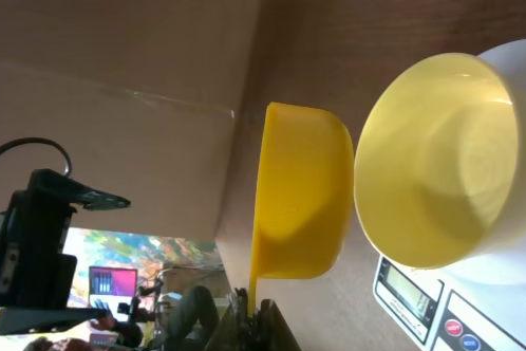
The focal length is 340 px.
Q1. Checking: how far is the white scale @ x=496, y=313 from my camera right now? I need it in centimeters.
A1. I'd say 20.2 cm.

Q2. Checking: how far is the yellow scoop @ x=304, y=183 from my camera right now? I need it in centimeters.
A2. I'd say 10.5 cm.

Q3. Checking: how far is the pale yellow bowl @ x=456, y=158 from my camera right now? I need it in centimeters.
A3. I'd say 21.9 cm.

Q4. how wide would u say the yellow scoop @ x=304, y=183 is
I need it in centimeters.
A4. I'd say 3.1 cm.

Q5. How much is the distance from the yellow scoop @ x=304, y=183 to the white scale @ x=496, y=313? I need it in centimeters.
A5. Estimated: 17.8 cm.

